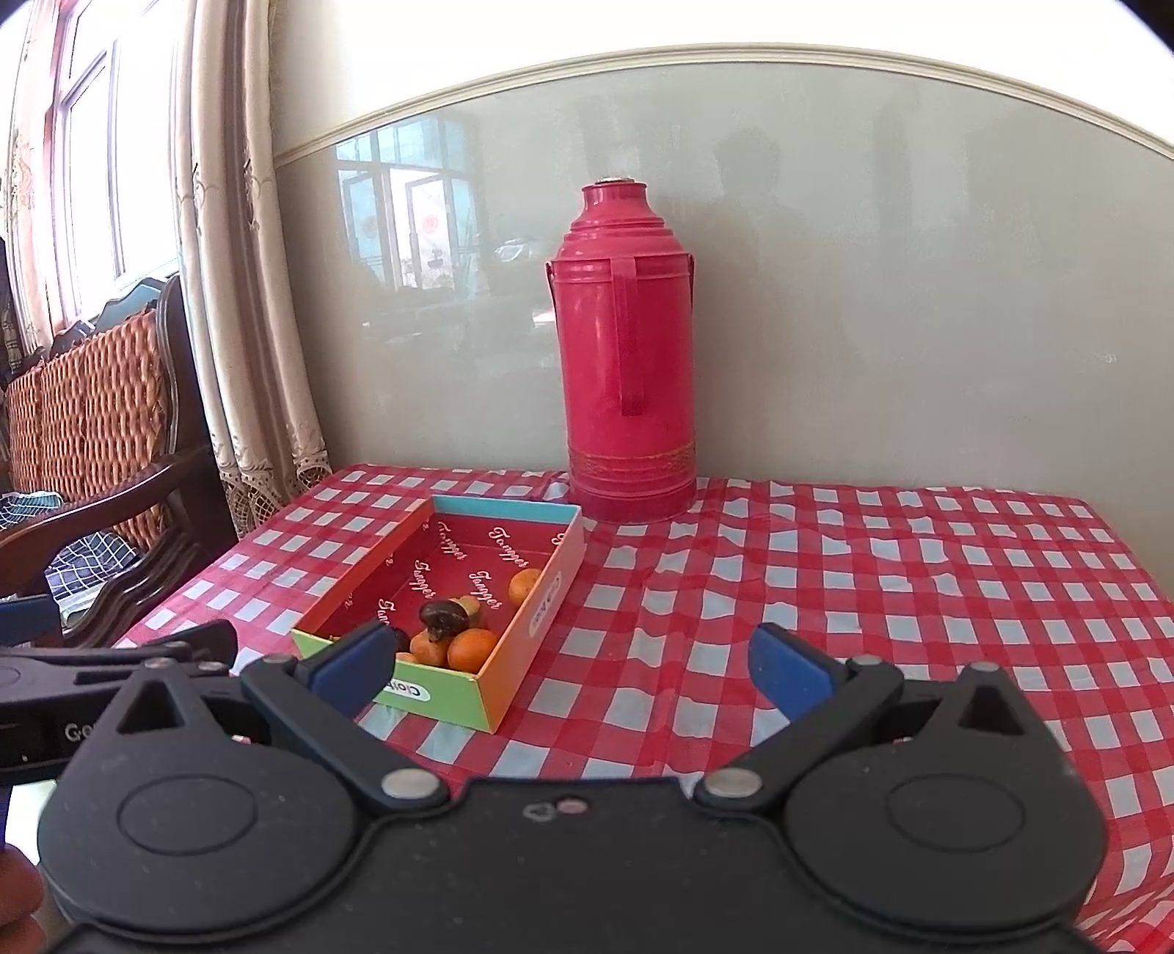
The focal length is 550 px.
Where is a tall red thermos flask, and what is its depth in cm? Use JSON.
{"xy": [621, 273], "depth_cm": 44.9}
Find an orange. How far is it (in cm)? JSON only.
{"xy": [470, 647], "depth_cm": 37.5}
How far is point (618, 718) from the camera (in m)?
0.35
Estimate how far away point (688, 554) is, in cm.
52.7
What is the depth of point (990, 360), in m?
0.52
